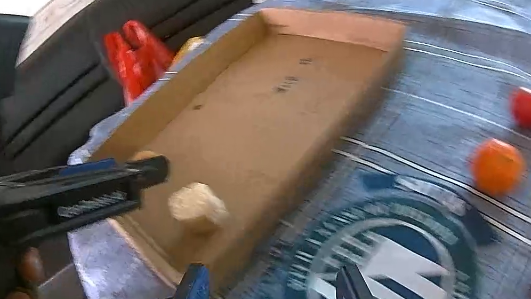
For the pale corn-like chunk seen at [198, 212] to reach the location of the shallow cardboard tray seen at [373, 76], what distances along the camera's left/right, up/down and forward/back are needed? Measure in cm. right: 13.1 cm, up: 10.5 cm, forward: 1.8 cm
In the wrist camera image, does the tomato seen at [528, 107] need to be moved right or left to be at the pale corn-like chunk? left
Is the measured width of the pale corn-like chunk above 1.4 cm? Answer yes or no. yes
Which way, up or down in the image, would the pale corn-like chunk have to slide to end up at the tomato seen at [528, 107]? up
